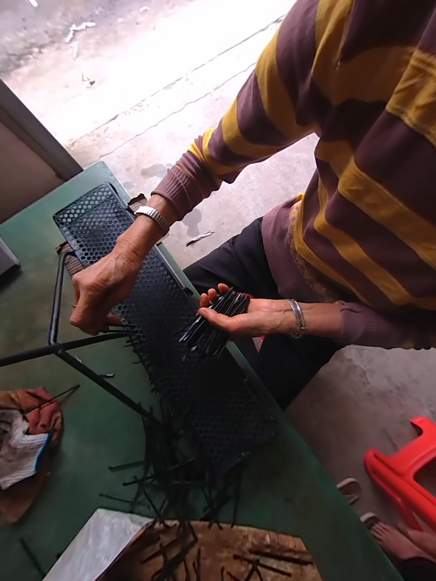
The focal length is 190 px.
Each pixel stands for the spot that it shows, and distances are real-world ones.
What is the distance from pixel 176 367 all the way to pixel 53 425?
31.9cm

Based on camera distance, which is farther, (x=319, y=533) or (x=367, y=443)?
(x=367, y=443)

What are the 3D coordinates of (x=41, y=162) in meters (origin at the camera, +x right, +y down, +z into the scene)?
(-1.025, -0.741, 1.099)

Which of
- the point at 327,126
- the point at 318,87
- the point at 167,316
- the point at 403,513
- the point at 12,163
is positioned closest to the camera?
the point at 318,87

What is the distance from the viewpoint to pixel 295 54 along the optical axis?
0.533ft

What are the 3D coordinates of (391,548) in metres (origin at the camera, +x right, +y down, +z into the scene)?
(0.671, 0.999, 0.734)

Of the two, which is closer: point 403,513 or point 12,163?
point 403,513

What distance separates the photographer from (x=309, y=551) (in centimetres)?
37.3

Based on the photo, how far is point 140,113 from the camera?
1.407 metres

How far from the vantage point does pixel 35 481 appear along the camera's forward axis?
0.403 m

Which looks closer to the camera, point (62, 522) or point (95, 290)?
point (95, 290)

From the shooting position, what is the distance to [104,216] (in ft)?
1.370

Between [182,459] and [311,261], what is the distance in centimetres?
47.3

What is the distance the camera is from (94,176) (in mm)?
547

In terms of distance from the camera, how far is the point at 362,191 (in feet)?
0.615

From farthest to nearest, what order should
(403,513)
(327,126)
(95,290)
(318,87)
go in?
(403,513), (95,290), (327,126), (318,87)

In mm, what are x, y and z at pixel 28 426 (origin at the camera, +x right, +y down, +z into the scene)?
(-390, 281, 391)

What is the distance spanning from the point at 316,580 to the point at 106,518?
1.402ft

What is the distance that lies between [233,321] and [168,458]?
13.77 inches

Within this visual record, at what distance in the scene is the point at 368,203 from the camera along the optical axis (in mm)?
190

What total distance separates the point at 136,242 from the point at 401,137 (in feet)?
1.016

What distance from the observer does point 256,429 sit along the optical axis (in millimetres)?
324

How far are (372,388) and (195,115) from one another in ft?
6.688
